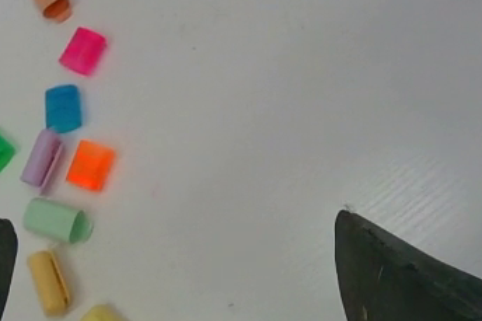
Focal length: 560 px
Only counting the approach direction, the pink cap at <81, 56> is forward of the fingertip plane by 234mm.
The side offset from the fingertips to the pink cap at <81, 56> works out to 73mm left.
